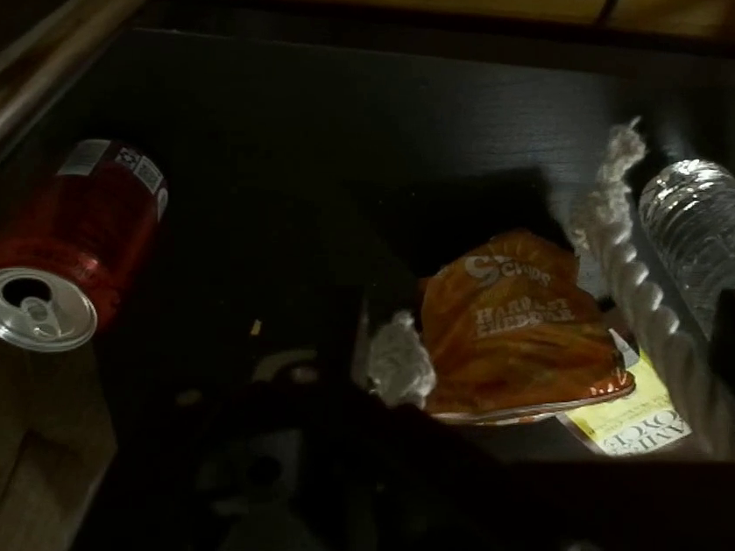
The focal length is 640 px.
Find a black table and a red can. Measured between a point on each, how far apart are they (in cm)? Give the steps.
Black table: pixel (308, 148), depth ≈ 39.7 cm
Red can: pixel (89, 236), depth ≈ 31.2 cm
Gap in the image plane ≈ 10.7 cm
Depth gap = 39.7 - 31.2 = 8.5 cm
Straight-line distance = sqrt(gap in the image plane^2 + depth gap^2) = sqrt(10.7^2 + 8.5^2) = 13.7 cm
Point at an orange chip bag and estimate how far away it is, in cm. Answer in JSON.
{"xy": [518, 333], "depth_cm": 37.8}
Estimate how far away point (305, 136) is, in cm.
39.2
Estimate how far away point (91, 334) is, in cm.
31.3
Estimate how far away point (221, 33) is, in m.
0.358
